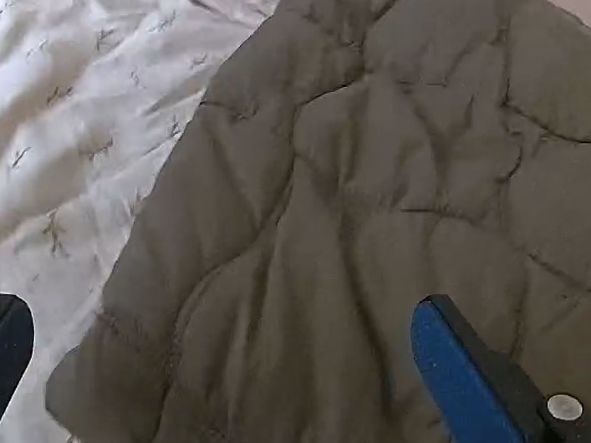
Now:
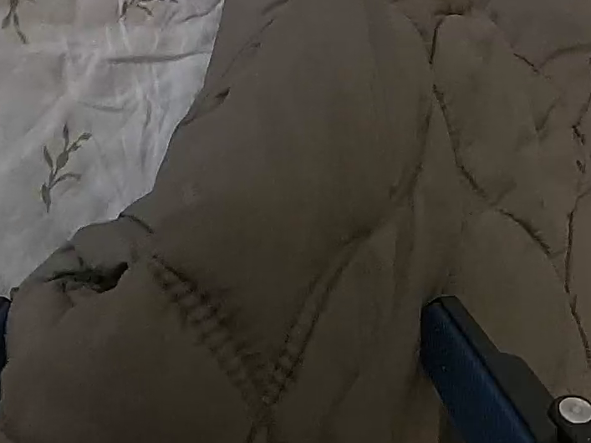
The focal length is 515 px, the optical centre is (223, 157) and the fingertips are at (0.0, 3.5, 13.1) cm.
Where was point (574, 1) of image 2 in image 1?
[459, 5]
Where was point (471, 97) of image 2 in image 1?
[335, 151]
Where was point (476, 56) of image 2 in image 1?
[342, 113]
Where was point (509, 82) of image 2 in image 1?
[388, 112]
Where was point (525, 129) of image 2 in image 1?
[410, 138]
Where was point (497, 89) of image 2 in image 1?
[375, 123]
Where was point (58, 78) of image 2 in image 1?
[95, 269]
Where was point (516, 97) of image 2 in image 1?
[396, 119]
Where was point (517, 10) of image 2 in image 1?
[411, 48]
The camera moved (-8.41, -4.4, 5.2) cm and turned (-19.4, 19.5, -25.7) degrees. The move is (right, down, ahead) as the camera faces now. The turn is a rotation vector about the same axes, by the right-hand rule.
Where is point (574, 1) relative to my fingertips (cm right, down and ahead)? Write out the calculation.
Same point in image 1: (459, 5)
Lens distortion: too large to triangulate
Depth by eye ≈ 19.3 cm
Right of the camera ≈ 16.5 cm
Down from the camera ≈ -7.3 cm
From the fingertips = (right, down, depth) - fingertips = (16.5, -7.3, 19.3) - (0.0, 3.5, 13.1) = (16.5, -10.8, 6.2) cm
Between the fingers? no
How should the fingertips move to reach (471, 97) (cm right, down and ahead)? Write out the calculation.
Same point in image 1: (335, 151)
Lens distortion: too large to triangulate
Depth by eye ≈ 14.1 cm
Right of the camera ≈ 7.4 cm
Down from the camera ≈ -1.8 cm
From the fingertips = (right, down, depth) - fingertips = (7.4, -1.8, 14.1) - (0.0, 3.5, 13.1) = (7.4, -5.3, 1.0) cm
Between the fingers? no
